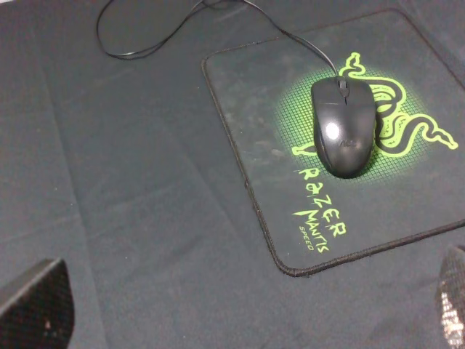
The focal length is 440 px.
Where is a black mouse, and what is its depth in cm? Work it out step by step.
Position in the image: (344, 108)
Endpoints: (314, 129), (375, 125)
Span in pixels = sqrt((375 - 314)^2 + (129 - 125)^2) = 61 px
True span ≈ 5.3 cm
Distance from the camera = focal length * true span / span in pixels = 440 * 5.3 / 61 = 38.2 cm
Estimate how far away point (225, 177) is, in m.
0.41
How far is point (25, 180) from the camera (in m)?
0.42
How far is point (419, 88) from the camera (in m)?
0.45
